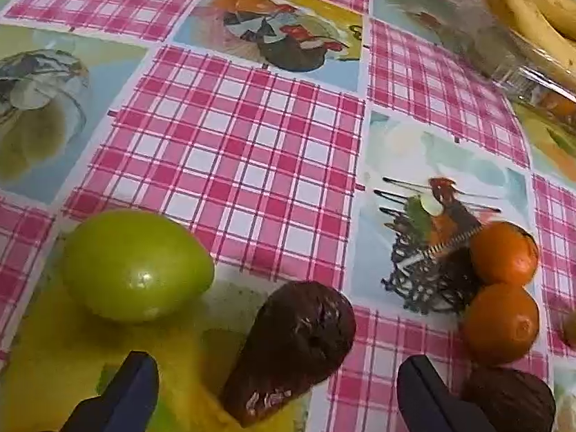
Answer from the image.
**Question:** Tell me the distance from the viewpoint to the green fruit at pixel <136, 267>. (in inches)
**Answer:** Approximately 5.1 in

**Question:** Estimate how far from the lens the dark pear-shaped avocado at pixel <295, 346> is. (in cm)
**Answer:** Approximately 13.3 cm

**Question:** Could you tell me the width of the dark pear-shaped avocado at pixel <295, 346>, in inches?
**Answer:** Approximately 1.2 in

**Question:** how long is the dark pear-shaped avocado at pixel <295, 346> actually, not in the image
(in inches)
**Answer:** Approximately 2.0 in

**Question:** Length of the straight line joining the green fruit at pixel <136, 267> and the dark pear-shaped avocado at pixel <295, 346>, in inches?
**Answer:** Approximately 2.2 in

